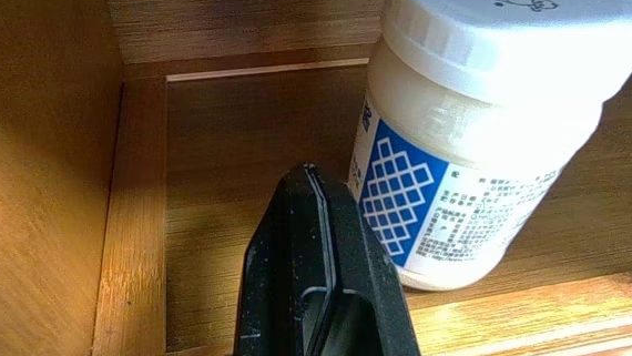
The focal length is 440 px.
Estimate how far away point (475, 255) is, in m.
0.15
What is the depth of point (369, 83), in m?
0.13
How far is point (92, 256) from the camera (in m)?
0.16
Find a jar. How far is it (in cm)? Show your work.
Position in the image: (478, 115)
Endpoints: (367, 86), (582, 145)
Size in pixels = sqrt((582 - 367)**2 + (145 - 86)**2) = 223 px
True size ~ 5.8 cm
Depth = focal length * true size / size in pixels = 440 * 5.8 / 223 = 11.4 cm
